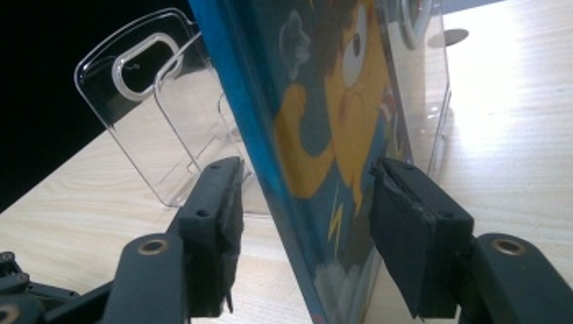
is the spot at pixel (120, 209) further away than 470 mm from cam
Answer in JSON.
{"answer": false}

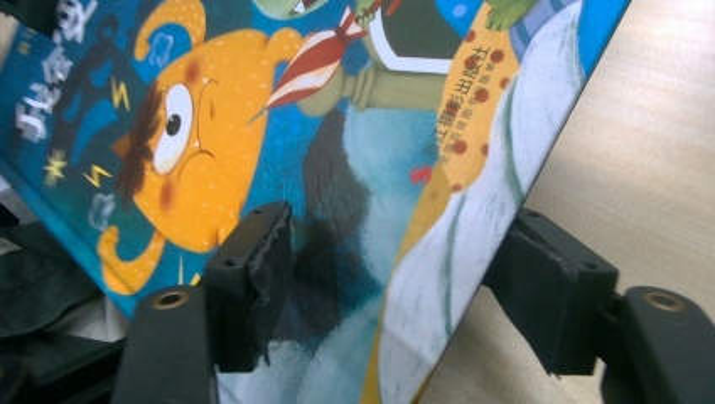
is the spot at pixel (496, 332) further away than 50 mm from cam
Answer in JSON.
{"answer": true}

